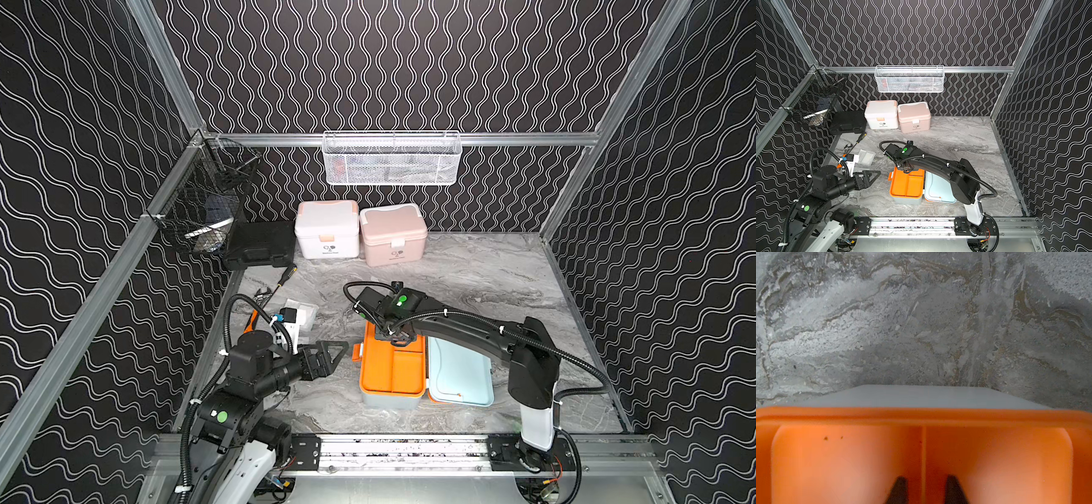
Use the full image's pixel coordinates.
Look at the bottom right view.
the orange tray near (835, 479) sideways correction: Left by 4.7cm
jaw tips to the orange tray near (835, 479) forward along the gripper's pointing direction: 0.6cm
